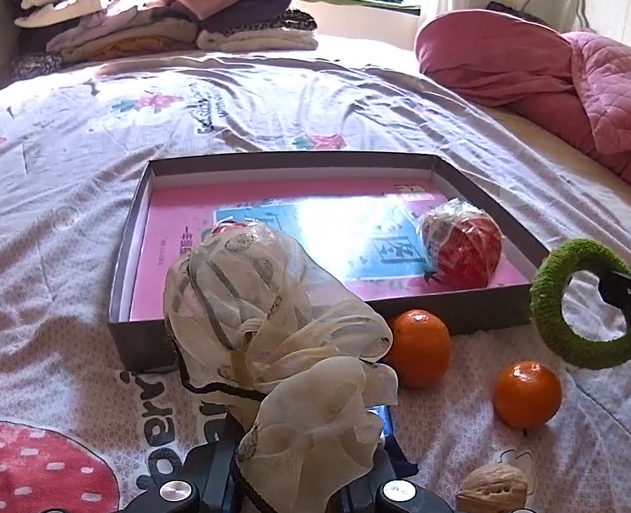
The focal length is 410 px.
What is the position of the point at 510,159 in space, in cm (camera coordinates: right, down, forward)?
(28.8, -15.0, 54.9)

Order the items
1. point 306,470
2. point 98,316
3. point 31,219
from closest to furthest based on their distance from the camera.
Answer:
point 306,470, point 98,316, point 31,219

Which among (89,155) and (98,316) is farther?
(89,155)

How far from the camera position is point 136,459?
0.15m

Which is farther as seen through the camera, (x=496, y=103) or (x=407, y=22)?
(x=407, y=22)

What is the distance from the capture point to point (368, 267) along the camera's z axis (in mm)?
291

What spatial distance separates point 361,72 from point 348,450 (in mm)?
887

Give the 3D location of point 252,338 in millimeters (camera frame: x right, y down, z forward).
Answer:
(-16, 20, 100)

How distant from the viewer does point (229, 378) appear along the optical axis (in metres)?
0.10

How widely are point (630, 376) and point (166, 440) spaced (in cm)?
30.1

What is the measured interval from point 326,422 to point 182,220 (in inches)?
10.93

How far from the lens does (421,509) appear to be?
6.6cm

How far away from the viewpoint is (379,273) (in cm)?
28.5

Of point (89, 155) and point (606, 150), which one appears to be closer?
point (89, 155)

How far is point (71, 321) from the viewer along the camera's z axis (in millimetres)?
217

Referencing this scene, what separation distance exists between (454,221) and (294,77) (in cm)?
59.9

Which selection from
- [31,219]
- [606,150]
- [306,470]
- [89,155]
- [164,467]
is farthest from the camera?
[606,150]

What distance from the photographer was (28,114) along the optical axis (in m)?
0.55

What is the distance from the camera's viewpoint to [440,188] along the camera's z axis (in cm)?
41.7

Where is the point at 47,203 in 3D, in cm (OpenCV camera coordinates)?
(-25.5, -5.9, 33.2)

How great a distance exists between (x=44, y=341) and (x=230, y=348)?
0.18m

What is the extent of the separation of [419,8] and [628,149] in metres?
2.74

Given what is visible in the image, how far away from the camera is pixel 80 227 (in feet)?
1.00
